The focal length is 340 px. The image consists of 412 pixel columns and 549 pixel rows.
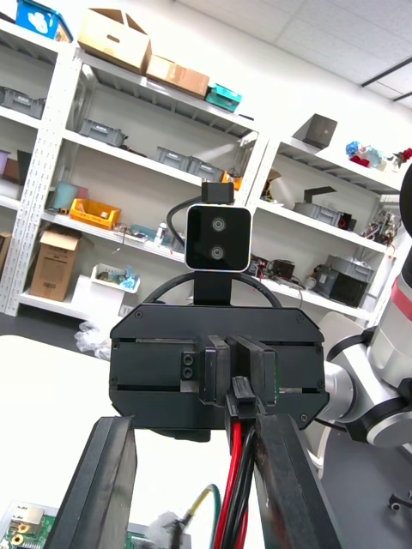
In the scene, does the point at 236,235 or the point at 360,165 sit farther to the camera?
the point at 360,165

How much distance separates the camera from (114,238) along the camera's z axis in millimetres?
2359

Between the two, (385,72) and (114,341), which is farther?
(385,72)

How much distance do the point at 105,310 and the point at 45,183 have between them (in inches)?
37.77

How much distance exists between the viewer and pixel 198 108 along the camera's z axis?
2.375 meters

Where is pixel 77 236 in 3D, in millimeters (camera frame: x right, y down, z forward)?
(-900, -265, 2414)

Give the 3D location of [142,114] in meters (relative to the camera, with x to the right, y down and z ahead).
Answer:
(-0.469, -1.240, 2.613)

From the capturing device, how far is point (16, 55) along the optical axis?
93.28 inches

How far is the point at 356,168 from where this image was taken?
255.6 centimetres

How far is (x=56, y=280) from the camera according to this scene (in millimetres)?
2365

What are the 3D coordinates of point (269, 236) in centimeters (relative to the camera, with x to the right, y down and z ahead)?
(56.6, -31.8, 290.0)

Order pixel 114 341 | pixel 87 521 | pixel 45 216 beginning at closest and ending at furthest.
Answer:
pixel 87 521 → pixel 114 341 → pixel 45 216

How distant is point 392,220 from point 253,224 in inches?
43.50

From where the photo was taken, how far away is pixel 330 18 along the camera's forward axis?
2239mm

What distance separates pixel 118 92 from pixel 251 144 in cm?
109.4

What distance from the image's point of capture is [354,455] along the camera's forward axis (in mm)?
2148

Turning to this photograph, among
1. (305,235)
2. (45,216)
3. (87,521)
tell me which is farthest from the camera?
(305,235)

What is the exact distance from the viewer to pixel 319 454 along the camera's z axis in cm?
125.2

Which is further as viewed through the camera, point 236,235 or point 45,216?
point 45,216

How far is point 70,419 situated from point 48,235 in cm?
192.3

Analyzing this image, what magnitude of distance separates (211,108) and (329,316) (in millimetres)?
1664

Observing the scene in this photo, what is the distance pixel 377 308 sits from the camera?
8.952 feet

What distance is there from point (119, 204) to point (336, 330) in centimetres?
190.1
